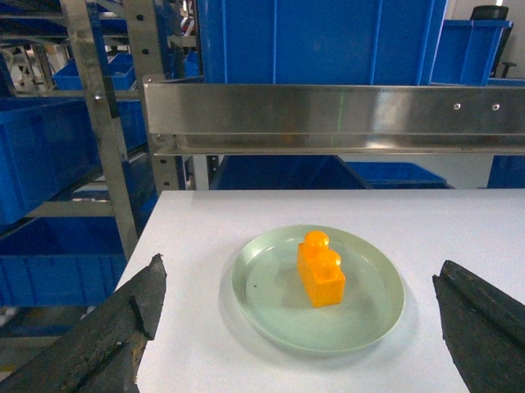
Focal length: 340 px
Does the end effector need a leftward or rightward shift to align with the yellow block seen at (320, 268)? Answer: I'd say right.
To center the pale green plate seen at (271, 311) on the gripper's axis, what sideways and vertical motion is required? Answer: Shift 0.8cm left and 19.4cm down.
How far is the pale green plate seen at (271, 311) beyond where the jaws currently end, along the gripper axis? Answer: Roughly 16.2cm ahead of the tips.
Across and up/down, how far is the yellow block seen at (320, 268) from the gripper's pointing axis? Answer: Go 4.0cm right and 14.9cm down.
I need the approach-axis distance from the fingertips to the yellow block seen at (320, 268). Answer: 17.5cm more.
